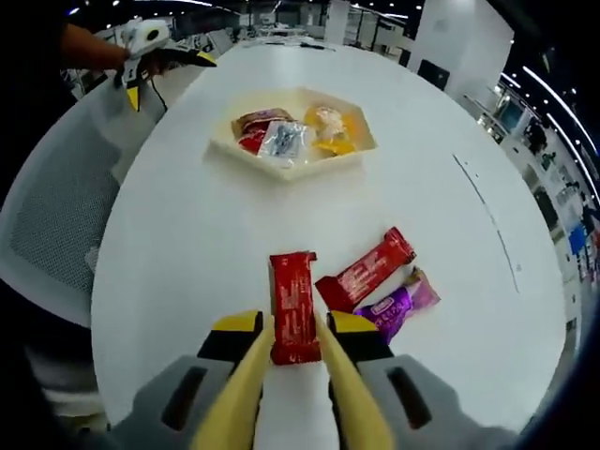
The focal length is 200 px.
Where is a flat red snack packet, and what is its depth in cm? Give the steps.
Location: (293, 305)
Endpoints: (272, 309), (312, 307)
Size in the image = √((312 − 272)² + (309 − 307)²) = 40 px
Physical size ≈ 2.8 cm
Distance from the camera = focal length × physical size / size in the image = 200 × 2.8 / 40 = 14.0 cm
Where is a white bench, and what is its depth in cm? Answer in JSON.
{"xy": [178, 244], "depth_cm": 16.0}
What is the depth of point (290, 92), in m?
0.279
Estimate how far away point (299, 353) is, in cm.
11.8
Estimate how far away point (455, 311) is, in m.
0.140
